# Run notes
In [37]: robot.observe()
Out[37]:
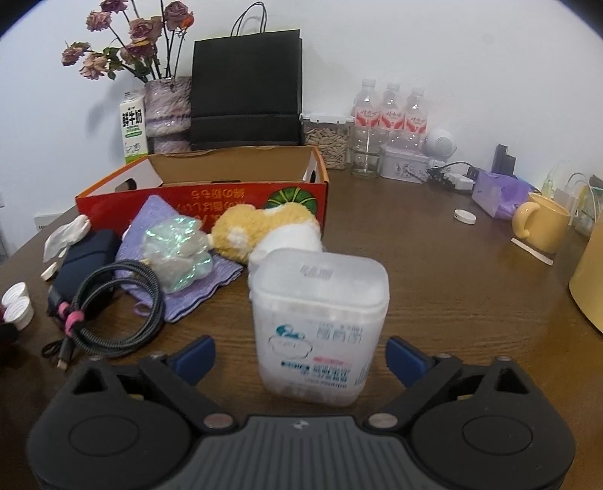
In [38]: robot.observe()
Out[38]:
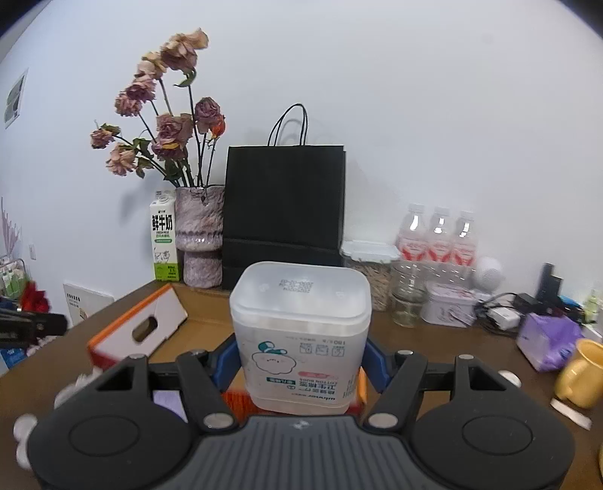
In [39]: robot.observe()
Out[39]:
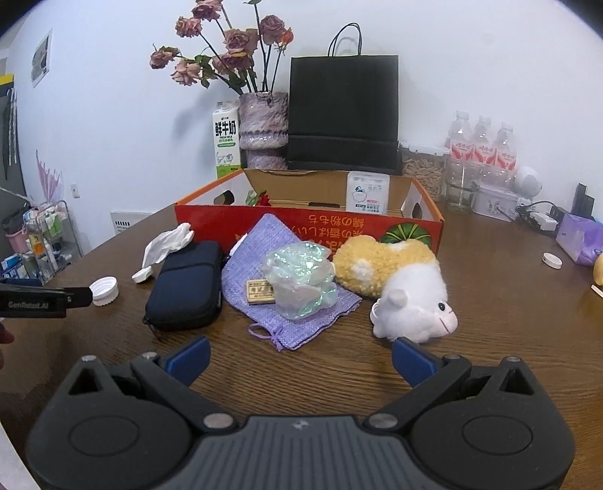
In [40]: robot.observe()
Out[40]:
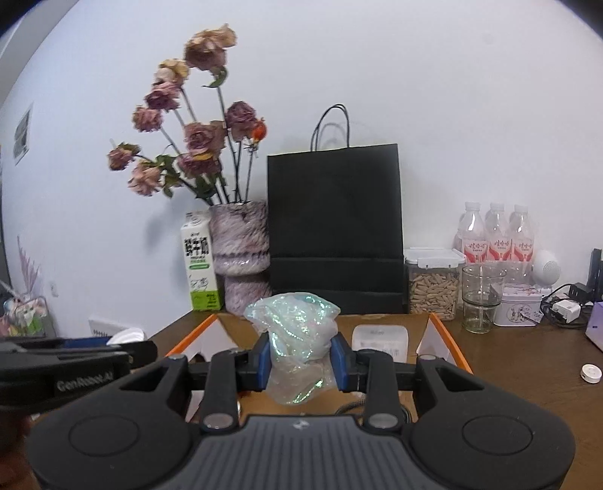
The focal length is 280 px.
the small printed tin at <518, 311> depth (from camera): 16.2 inches.
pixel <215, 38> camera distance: 11.4 inches.
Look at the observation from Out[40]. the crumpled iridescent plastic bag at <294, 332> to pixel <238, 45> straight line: 30.0 inches.
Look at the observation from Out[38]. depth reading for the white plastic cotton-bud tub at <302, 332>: 4.0 inches.
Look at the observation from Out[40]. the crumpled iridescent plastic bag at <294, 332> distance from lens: 5.4 inches.
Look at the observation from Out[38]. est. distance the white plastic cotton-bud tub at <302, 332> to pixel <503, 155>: 27.4 inches.
